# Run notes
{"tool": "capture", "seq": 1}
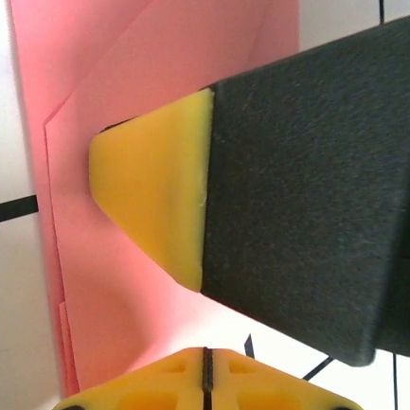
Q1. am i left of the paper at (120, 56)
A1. nope

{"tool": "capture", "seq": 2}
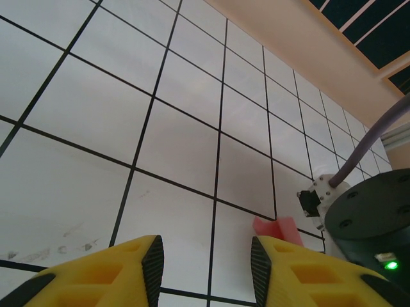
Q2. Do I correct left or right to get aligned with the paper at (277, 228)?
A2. right

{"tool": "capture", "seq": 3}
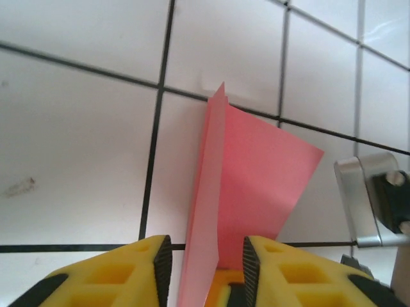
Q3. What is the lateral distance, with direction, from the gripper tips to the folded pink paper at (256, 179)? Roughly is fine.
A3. right 4 centimetres

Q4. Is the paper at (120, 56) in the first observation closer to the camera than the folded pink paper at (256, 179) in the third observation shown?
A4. yep

